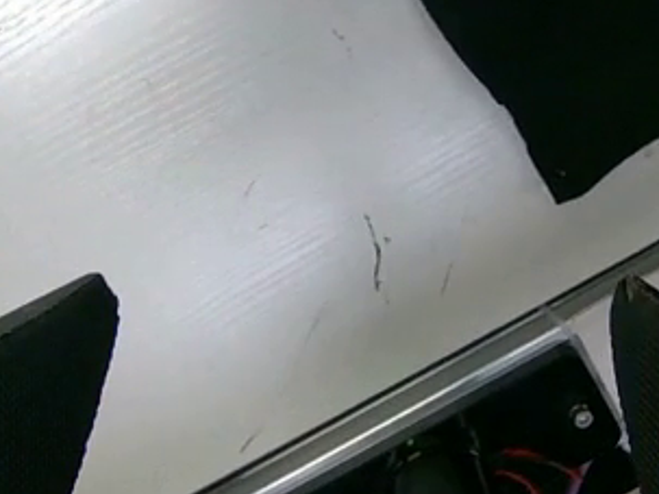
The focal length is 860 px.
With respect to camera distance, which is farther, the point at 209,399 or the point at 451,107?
the point at 209,399

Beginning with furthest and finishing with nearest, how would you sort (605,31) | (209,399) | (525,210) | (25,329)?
1. (209,399)
2. (525,210)
3. (605,31)
4. (25,329)

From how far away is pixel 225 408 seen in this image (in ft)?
1.454

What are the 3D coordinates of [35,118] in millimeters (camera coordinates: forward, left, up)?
(376, 126, 56)

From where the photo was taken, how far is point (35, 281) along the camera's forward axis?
1.338ft

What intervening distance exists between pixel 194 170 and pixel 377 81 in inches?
3.61

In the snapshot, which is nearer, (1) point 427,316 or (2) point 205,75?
(2) point 205,75

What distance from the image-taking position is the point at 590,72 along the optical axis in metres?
0.376

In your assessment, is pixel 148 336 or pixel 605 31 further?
pixel 148 336

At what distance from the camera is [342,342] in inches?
17.00

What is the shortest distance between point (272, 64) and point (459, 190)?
10.6 cm

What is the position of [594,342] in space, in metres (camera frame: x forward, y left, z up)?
(0.433, -0.136, -0.049)

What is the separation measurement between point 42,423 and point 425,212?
299 millimetres

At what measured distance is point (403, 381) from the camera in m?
0.443

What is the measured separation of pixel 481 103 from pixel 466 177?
3.6cm

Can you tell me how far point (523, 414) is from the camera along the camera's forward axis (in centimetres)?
45.0

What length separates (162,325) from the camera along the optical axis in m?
0.421

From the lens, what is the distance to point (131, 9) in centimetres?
35.9

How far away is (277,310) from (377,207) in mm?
71

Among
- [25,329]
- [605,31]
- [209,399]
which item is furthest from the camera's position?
[209,399]

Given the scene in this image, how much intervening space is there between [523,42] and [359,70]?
0.073 meters

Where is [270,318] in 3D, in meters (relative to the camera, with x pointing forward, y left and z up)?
(0.423, 0.028, -0.034)

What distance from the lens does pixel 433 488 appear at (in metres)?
0.410
